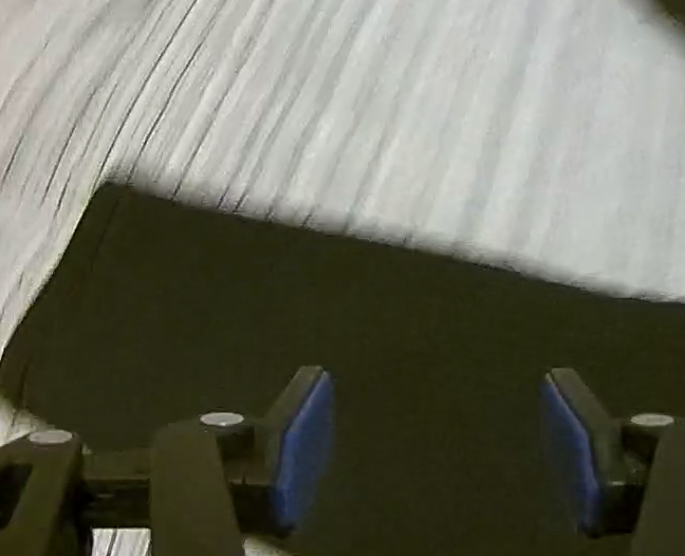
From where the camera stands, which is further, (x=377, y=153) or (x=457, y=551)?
(x=377, y=153)

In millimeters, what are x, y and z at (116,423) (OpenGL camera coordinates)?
(-99, -64, -337)

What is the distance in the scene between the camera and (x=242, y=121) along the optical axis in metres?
0.405

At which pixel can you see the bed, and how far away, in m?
(348,70), 0.416 m

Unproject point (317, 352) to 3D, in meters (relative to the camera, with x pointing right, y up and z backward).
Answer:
(-0.011, -0.032, -0.345)

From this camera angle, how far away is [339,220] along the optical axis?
0.377 m

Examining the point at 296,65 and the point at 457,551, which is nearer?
the point at 457,551

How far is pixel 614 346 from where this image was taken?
340mm

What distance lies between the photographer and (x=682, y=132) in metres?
0.410

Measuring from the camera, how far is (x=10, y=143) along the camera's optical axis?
41.0 centimetres

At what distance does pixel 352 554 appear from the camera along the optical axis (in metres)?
0.313

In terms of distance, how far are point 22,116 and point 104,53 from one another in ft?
0.197

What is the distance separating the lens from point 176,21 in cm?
44.0

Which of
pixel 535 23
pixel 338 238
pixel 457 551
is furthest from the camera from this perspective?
pixel 535 23

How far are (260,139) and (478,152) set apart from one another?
0.110 metres

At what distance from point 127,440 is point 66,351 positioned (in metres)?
0.052

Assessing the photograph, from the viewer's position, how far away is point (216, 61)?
0.423m

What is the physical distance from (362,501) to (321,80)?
21.7cm

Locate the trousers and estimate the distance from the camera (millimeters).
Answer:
(454, 323), 347 millimeters
